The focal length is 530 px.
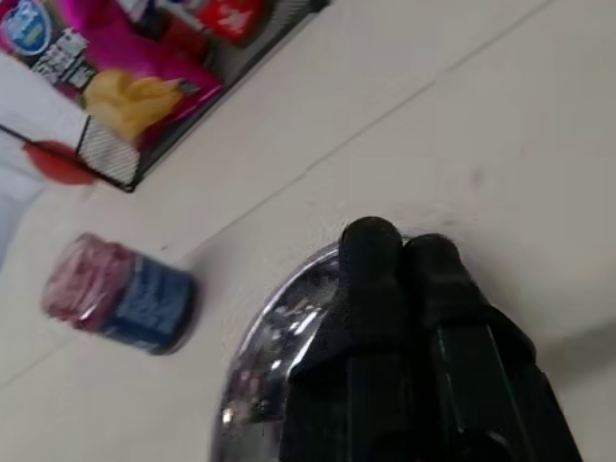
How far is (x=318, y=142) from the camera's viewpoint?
1.079 ft

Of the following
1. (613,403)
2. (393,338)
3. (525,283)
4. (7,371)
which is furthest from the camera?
(7,371)

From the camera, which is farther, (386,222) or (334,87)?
(334,87)

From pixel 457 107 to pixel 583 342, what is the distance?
0.428 feet

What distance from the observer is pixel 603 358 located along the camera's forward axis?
0.483 feet

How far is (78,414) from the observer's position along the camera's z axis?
41.9cm

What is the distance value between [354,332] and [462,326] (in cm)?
1.5

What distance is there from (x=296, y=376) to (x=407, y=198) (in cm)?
18.6

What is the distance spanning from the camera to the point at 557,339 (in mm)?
159

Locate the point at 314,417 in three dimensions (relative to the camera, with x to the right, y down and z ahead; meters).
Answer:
(0.001, 0.022, 0.062)

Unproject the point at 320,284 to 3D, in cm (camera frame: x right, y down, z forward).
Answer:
(0.6, 2.4, 23.5)

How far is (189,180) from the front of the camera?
0.460 metres

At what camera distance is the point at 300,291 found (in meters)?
0.242

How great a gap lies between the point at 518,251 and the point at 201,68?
390 mm

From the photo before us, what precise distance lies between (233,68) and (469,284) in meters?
0.454

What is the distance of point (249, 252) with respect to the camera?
333 millimetres

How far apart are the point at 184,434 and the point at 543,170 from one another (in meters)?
0.234

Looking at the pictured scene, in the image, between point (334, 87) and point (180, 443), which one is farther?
point (334, 87)

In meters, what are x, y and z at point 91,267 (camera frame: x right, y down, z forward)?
(-0.123, 0.021, 0.309)

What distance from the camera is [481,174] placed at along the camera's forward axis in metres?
0.215

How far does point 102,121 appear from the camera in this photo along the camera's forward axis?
518mm

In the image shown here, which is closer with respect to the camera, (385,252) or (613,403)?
(385,252)

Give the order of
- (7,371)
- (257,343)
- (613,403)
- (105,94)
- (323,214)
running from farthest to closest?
(7,371)
(105,94)
(323,214)
(257,343)
(613,403)
